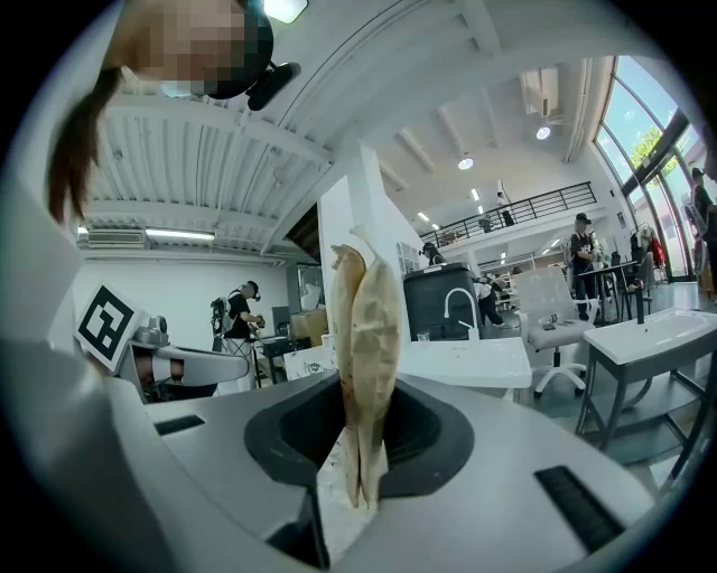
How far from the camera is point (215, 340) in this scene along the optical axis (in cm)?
159.3

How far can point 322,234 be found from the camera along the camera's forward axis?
6.785 ft

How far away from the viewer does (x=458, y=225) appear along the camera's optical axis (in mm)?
5554

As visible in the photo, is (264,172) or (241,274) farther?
(241,274)

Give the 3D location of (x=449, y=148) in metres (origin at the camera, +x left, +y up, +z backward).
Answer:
(-2.894, 4.564, -4.223)

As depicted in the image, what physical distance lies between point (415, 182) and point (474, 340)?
21.424ft

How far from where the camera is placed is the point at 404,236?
3.255 meters

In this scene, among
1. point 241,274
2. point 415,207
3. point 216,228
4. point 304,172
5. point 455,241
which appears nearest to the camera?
point 304,172

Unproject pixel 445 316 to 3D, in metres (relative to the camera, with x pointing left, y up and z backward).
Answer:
(-0.546, -0.187, -1.026)

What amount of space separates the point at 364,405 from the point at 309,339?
2011mm

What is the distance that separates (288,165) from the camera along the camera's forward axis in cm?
175.0

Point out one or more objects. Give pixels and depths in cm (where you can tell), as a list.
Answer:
- white sink [465,360]: 70.4 cm
- small clear cup [422,336]
- tan paper packet [363,336]: 7.4 cm

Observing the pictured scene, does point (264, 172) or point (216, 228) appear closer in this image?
point (264, 172)

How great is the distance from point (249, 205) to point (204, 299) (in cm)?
233.6

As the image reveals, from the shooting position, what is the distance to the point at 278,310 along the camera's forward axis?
12.401 feet

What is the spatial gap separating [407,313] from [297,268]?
6.881 feet

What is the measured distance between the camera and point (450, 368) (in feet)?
2.175

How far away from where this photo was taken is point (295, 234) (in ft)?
10.390
